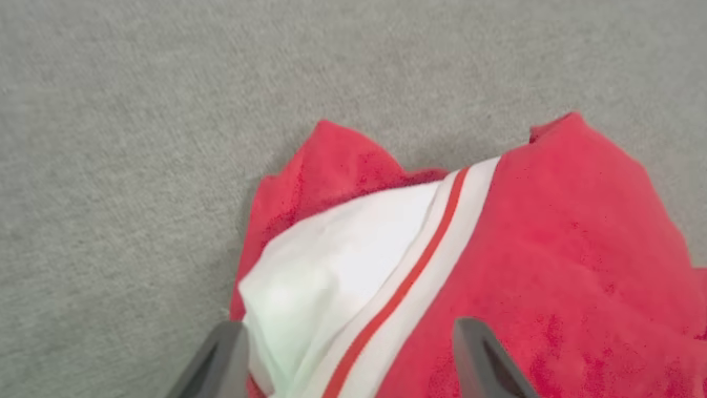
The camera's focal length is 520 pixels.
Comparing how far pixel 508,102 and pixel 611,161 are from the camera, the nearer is pixel 611,161.
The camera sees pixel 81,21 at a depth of nine inches.
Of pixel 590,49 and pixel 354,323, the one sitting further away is pixel 590,49.
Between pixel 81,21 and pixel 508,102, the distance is eight inches.
